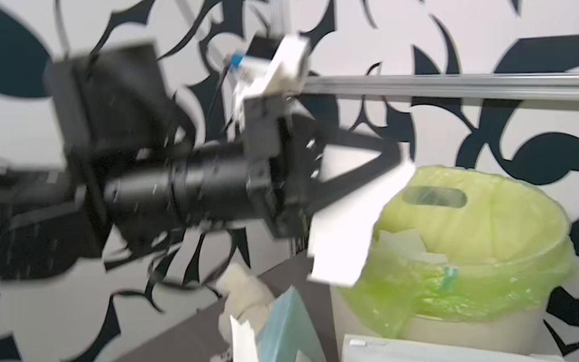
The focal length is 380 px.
farther from camera: the point at (x=416, y=262) than the point at (x=235, y=166)? Answer yes or no.
yes
What's the camera depth reading for the green-lined bin at (x=546, y=217)? Answer in centimetres.
43.6 centimeters
whats closer to the camera the point at (x=66, y=74) or the point at (x=463, y=341)
the point at (x=66, y=74)
From the camera, how far is the point at (x=95, y=12)? Answer in centimetres.
62.5 centimeters
Estimate the real-world distance between the point at (x=235, y=166) and the green-lined bin at (x=546, y=217). Answer in centimetres.
37.7 centimeters
Compute the depth of the point at (x=449, y=45) in camera coordinates. Answer in centimetres.
61.6 centimeters
Find the real distance, not the image one, between the point at (x=66, y=74) and the point at (x=95, y=12). Answer in centimetres.
48.7 centimeters
